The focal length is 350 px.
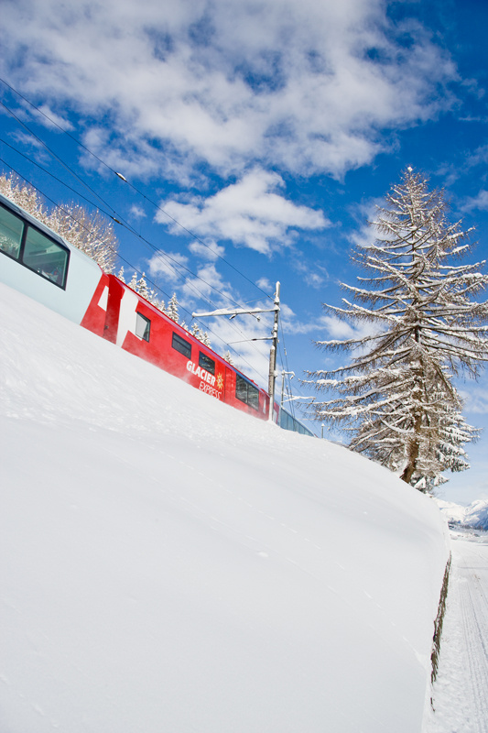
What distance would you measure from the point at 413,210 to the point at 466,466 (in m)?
11.8

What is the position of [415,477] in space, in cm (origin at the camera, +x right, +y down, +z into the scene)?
(806, 524, 1645)

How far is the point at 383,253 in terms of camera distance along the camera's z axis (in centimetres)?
1168

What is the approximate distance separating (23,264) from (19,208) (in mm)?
1232

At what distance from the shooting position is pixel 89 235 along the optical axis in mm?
22609

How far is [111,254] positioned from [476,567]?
2507cm

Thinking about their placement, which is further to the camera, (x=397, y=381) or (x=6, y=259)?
(x=397, y=381)

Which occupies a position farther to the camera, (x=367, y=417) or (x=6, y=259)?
(x=367, y=417)

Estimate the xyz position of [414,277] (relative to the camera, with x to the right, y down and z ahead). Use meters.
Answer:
(5.25, -2.75, 10.77)

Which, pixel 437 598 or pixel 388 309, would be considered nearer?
pixel 437 598

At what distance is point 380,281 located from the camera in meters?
11.8

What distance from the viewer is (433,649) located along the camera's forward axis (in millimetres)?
1956

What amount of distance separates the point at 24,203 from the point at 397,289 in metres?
23.1

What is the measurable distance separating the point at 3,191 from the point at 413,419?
25383 mm

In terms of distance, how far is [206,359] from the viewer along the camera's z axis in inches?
487

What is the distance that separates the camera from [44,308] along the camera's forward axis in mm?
5797

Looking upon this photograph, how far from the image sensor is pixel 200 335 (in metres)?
42.0

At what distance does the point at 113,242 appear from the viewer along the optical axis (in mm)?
23859

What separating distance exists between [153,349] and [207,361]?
8.78 ft

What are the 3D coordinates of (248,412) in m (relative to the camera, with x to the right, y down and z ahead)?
(0.20, 2.02, 15.28)

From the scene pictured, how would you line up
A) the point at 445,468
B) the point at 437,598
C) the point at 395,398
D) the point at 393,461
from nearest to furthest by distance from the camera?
the point at 437,598
the point at 395,398
the point at 393,461
the point at 445,468

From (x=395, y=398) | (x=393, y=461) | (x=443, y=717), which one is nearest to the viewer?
(x=443, y=717)

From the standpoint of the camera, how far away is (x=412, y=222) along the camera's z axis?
11703 millimetres
